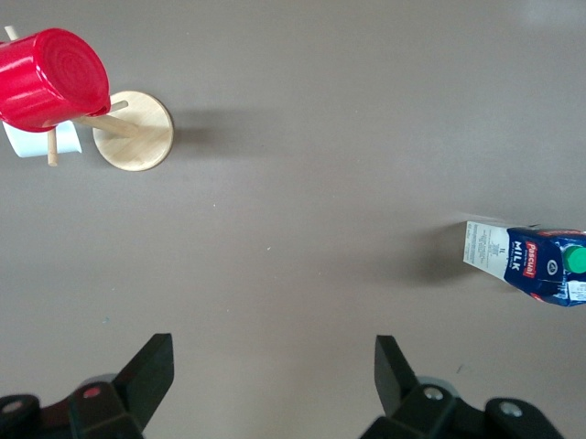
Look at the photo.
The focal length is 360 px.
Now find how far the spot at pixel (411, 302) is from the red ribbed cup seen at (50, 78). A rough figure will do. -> 23 inches
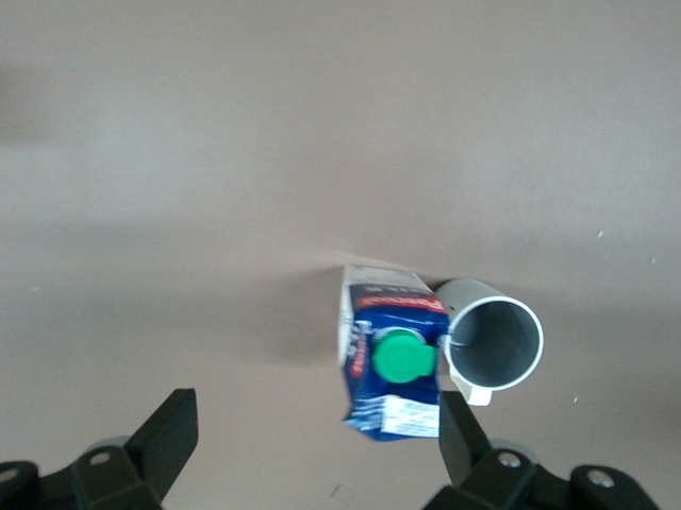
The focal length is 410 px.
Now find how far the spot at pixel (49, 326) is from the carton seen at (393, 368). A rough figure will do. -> 16 inches
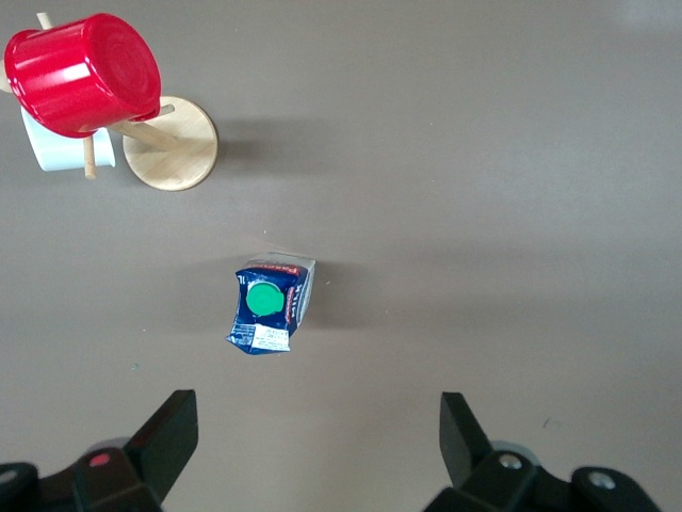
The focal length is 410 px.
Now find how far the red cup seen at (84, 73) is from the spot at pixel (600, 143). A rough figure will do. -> 25 inches
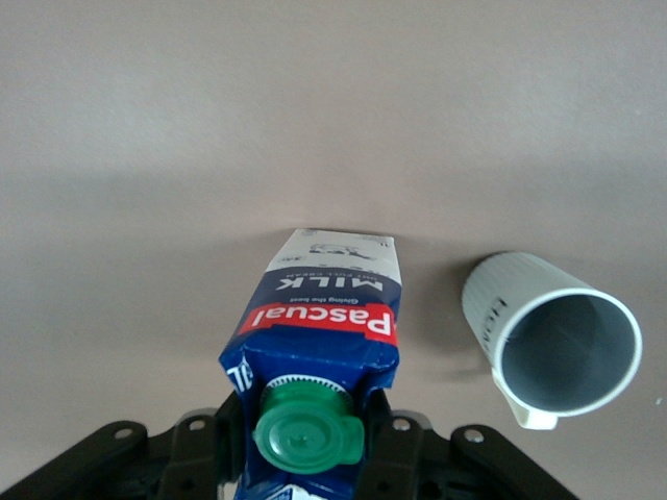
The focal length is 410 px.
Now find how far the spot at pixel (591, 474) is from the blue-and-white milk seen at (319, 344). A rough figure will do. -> 15 inches
